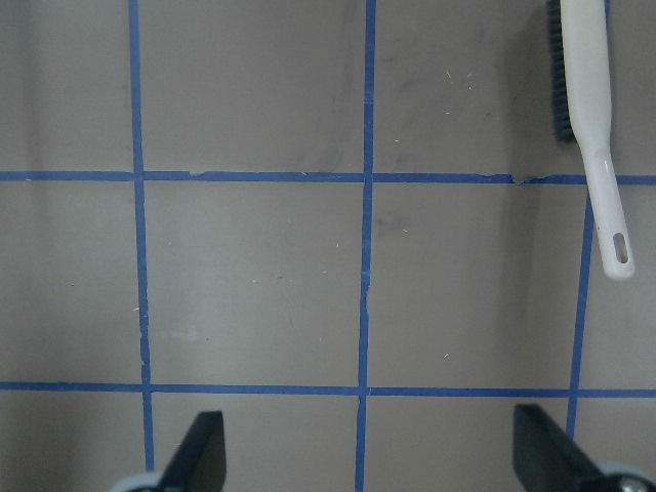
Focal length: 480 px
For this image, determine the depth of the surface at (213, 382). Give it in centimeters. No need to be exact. 54cm
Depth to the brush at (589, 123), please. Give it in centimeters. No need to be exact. 44cm
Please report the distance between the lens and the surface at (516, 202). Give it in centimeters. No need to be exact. 50cm
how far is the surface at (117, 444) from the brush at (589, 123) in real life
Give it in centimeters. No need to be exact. 61cm
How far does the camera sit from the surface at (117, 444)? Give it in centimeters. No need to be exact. 55cm
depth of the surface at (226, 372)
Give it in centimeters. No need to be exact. 54cm
